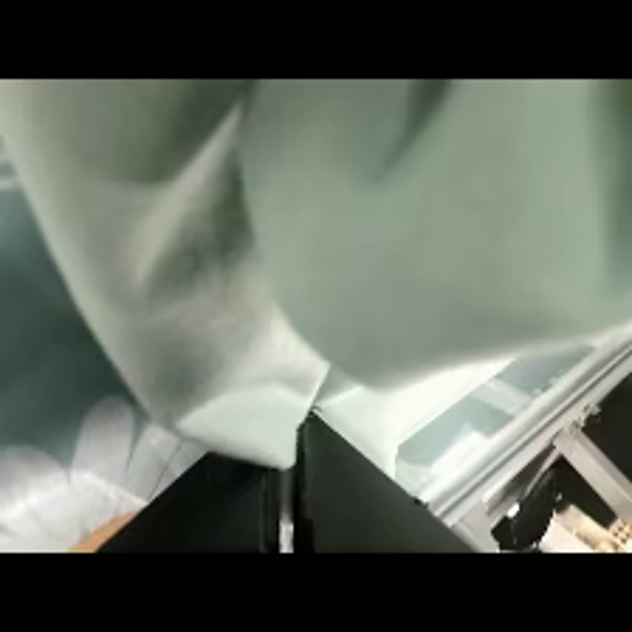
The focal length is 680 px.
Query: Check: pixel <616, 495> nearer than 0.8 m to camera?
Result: yep
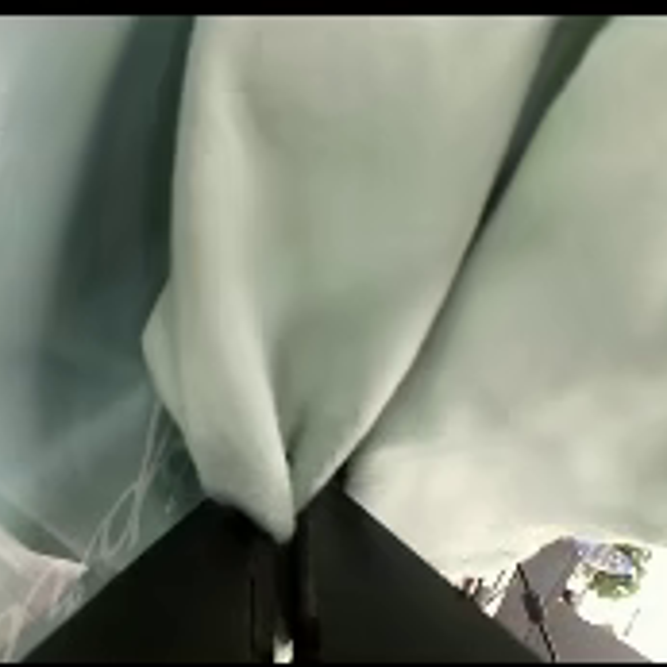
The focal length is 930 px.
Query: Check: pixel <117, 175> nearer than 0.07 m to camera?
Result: nope
